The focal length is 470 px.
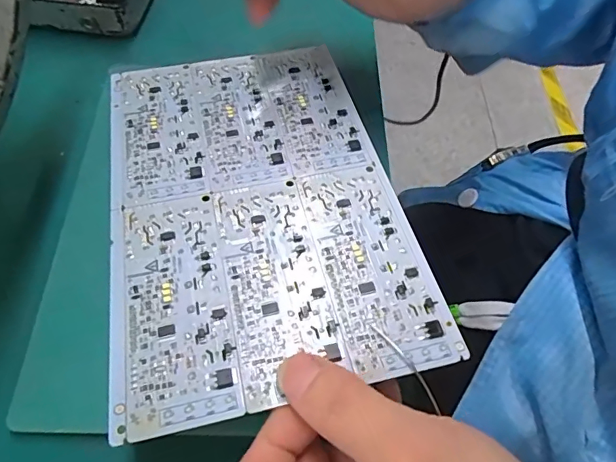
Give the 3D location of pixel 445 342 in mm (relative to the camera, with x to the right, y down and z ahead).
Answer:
(54, 44, 189)

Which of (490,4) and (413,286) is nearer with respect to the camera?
(413,286)

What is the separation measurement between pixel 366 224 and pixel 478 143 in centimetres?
107.9

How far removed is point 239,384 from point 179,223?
0.081 m

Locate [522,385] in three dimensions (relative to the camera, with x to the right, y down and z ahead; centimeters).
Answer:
(15.2, 10.9, 34.1)

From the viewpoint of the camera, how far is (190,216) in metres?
0.221

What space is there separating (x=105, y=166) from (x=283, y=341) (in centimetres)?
16.3

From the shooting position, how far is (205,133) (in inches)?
9.89

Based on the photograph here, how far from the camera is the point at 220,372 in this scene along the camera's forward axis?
0.590ft

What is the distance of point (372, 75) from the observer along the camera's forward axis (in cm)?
32.6

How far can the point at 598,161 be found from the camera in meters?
0.305

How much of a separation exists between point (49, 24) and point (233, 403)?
0.295 metres

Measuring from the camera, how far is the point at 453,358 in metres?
0.186

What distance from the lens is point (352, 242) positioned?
215 mm

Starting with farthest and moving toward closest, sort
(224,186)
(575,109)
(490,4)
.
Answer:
(575,109), (490,4), (224,186)

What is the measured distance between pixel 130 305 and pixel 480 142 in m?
1.157

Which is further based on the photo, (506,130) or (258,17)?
(506,130)

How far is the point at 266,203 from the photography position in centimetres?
22.6

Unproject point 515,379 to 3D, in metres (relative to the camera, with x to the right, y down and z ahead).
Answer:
(0.148, 0.106, 0.342)

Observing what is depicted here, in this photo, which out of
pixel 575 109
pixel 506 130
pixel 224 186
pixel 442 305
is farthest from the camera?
pixel 506 130

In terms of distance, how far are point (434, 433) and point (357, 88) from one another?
0.236 metres

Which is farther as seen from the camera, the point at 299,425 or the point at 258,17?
the point at 258,17

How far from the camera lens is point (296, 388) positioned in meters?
0.169
